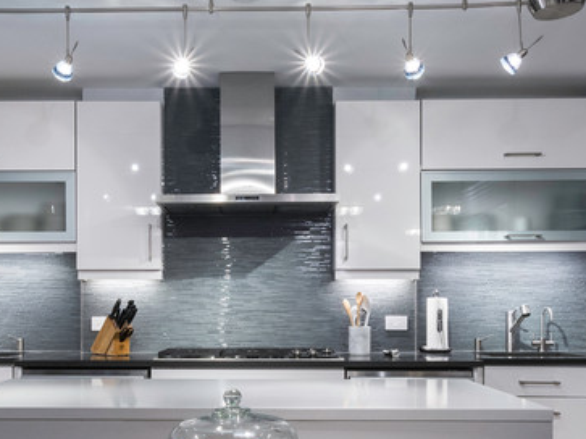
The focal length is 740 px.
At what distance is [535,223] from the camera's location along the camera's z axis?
409 centimetres

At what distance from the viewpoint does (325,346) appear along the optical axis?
167 inches

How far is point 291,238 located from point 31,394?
93.3 inches

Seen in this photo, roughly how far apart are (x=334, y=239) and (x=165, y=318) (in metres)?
1.07

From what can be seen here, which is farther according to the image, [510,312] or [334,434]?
[510,312]

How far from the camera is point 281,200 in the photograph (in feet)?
12.8

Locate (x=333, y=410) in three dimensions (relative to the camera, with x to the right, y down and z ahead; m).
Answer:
(0.10, 0.49, 1.86)

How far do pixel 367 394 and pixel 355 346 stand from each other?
186 cm

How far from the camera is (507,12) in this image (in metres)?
3.21

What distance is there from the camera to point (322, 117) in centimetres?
418

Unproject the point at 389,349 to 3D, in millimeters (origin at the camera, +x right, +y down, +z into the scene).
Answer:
(539, 754, 4226)

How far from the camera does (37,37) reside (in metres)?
3.33

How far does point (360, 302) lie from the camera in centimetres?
414

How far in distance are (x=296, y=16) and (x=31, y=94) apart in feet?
5.98

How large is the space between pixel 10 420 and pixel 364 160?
103 inches

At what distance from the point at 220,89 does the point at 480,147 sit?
1.41 metres

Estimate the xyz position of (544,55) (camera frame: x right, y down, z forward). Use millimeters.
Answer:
(1199, -771, 3799)

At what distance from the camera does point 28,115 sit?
3.97 m

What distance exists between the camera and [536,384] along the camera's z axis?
3767 millimetres

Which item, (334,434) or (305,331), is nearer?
(334,434)
